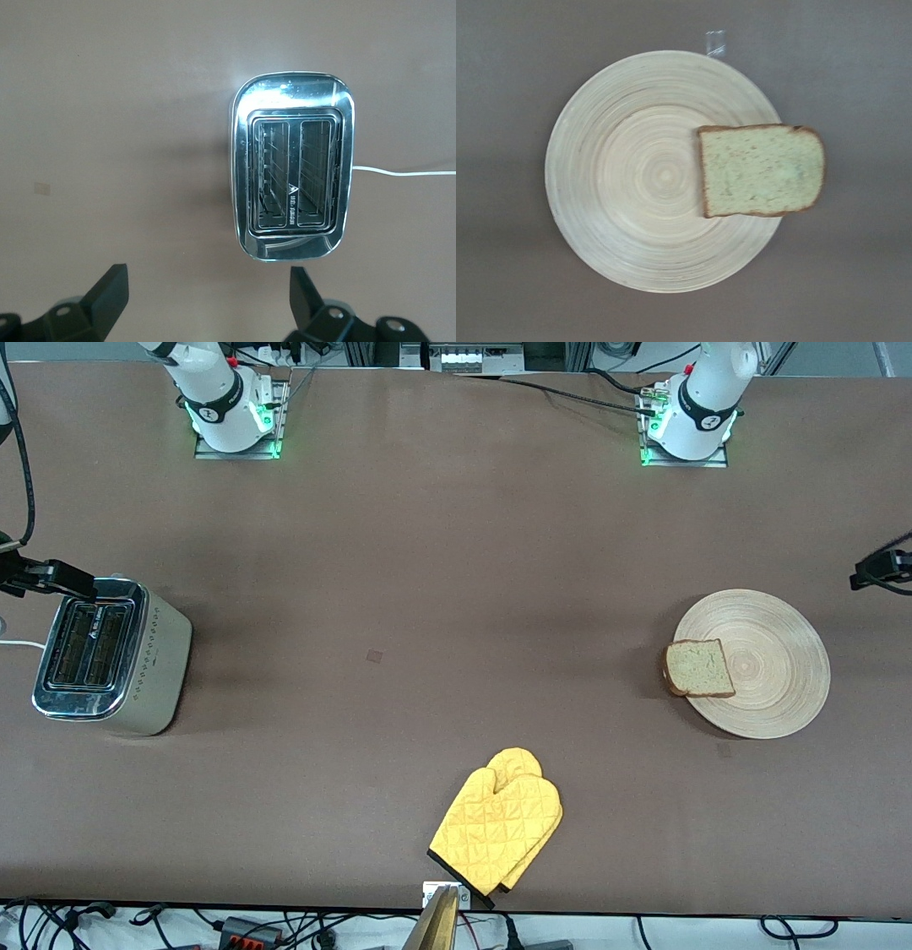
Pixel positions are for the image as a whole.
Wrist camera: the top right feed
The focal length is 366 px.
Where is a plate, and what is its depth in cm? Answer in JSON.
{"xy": [625, 171], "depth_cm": 47.7}
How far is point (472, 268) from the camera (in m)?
0.517
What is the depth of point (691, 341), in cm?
55.3
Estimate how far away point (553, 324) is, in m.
0.543
